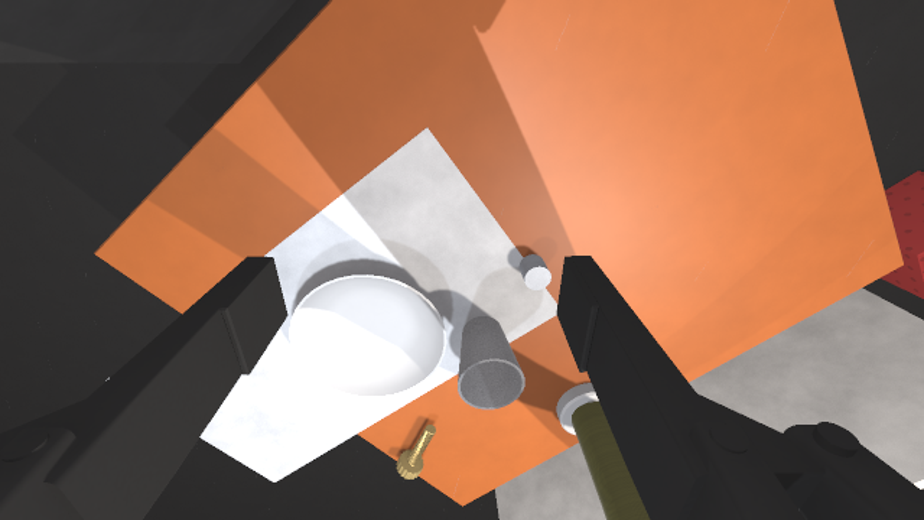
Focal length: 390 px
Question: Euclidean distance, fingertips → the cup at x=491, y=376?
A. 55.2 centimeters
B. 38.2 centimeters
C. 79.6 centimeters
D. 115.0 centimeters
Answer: B. 38.2 centimeters

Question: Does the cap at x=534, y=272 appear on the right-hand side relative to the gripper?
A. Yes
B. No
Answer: A. Yes

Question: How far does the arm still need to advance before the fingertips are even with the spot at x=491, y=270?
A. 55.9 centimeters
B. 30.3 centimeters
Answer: B. 30.3 centimeters

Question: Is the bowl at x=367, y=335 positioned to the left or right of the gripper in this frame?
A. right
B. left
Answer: B. left

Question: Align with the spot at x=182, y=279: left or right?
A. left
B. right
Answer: A. left

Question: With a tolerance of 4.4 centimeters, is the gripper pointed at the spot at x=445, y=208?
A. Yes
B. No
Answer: B. No

